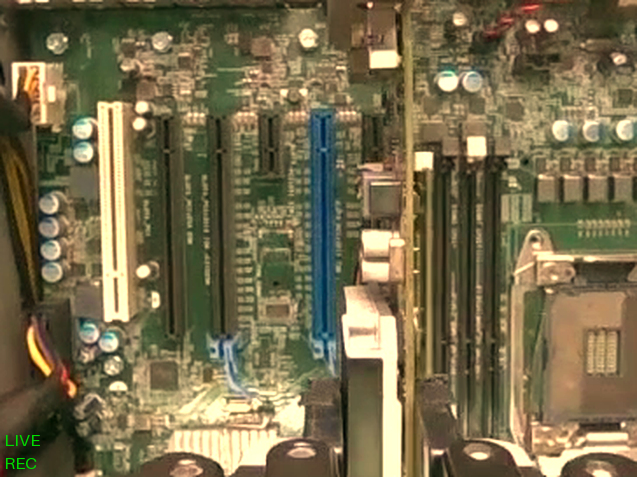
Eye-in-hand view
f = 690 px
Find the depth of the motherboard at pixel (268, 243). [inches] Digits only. 11
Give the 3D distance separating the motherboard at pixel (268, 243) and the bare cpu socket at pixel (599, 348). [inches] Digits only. 6
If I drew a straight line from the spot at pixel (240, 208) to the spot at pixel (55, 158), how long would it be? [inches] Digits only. 3
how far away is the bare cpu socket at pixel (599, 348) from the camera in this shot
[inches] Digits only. 11
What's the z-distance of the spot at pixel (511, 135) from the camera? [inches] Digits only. 11
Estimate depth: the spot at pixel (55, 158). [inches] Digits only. 11
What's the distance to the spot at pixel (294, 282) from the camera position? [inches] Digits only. 11
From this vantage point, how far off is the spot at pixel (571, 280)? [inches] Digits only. 11
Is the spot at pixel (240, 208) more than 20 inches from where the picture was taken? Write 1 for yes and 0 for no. 0
